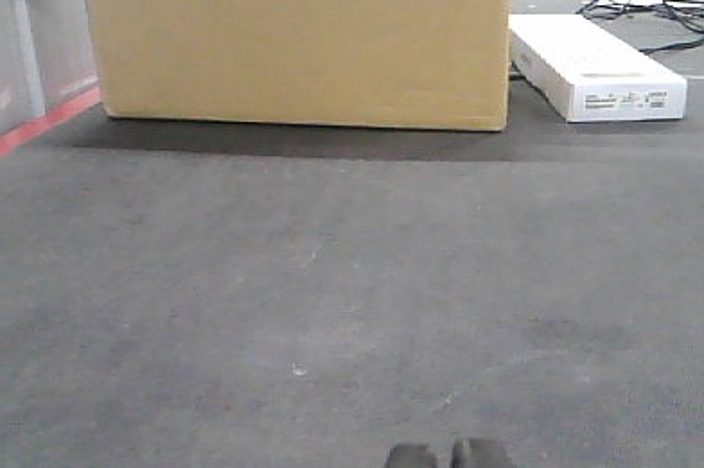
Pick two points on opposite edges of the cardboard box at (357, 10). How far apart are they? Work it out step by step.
Real size ≈ 44.5 cm
Edges: (88, 10), (509, 10)
Apparent size = 509 - 88 = 421 px
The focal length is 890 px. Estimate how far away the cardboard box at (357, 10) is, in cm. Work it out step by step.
Distance = focal length × real size / apparent size = 890 × 44.5 / 421 = 94.1 cm
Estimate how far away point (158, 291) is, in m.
0.594
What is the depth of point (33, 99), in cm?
100.0
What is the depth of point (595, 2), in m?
2.123
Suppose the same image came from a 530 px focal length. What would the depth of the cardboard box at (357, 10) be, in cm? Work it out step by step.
Distance = focal length × real size / apparent size = 530 × 44.5 / 421 = 56.0 cm
